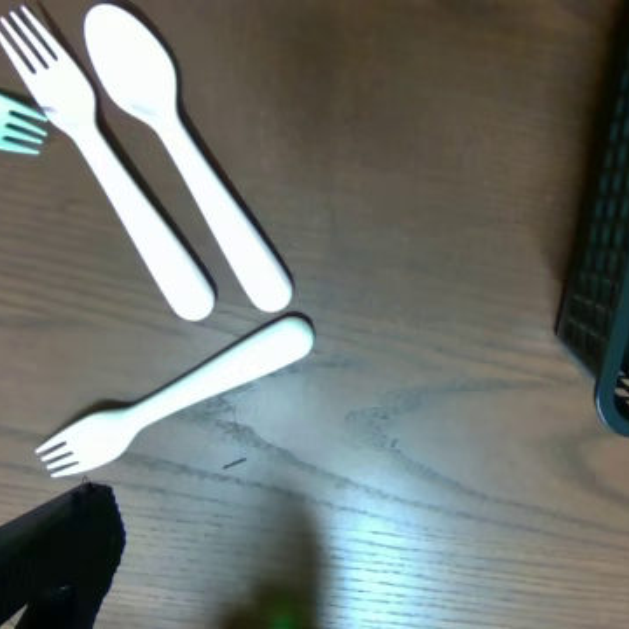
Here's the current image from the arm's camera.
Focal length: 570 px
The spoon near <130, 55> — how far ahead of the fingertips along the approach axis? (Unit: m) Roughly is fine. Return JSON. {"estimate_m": 0.22}
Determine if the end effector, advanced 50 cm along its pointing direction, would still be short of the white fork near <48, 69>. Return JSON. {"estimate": false}
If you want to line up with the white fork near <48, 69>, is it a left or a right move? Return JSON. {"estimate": "left"}
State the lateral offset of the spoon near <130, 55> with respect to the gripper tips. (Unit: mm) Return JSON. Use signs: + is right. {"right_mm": -115}
